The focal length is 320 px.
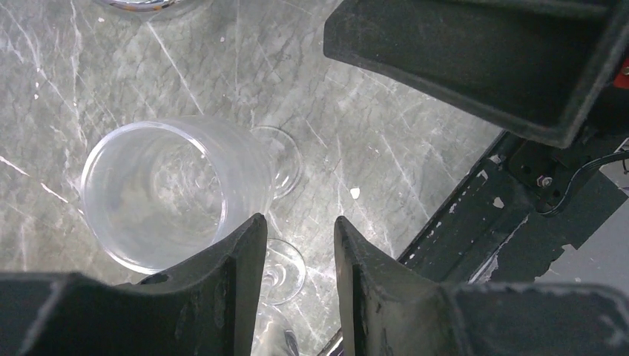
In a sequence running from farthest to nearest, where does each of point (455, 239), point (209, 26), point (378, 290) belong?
point (455, 239) → point (209, 26) → point (378, 290)

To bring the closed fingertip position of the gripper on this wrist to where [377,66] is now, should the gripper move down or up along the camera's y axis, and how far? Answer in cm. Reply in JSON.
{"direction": "up", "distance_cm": 5.2}

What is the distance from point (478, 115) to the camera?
7.6 cm

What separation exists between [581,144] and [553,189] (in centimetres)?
4.4

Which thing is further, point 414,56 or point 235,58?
point 235,58

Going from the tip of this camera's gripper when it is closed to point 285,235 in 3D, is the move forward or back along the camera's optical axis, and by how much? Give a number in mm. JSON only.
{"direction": "forward", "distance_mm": 157}

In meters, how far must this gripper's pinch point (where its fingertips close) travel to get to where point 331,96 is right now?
0.166

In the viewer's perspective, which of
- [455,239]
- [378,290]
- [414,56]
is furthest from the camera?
[455,239]

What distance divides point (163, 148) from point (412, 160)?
0.231 meters

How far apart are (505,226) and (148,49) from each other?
1.197ft

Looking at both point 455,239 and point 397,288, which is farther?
point 455,239

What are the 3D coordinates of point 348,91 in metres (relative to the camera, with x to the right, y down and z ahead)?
(0.031, -0.079, 0.286)

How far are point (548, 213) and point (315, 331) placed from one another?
0.248 metres

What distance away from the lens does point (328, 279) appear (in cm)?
31.3

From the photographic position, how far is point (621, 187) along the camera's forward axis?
0.292 m

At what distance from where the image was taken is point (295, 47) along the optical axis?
0.280m

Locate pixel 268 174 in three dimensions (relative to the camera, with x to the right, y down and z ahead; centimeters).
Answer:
(-4.1, -0.5, 29.6)

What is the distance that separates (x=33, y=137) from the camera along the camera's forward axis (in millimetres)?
295

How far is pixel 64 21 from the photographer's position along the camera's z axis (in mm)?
279

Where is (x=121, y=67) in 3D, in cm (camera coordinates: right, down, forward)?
(-17.3, -10.1, 28.5)

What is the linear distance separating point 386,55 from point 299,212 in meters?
0.221

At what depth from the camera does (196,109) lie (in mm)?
289

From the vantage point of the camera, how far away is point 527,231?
299 millimetres

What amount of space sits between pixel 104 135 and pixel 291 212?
0.187 metres

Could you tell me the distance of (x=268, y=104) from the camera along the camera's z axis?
28.8 centimetres

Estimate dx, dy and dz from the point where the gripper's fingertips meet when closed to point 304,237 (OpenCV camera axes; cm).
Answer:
(-0.3, 3.8, 15.7)

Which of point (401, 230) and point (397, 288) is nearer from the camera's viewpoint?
point (397, 288)
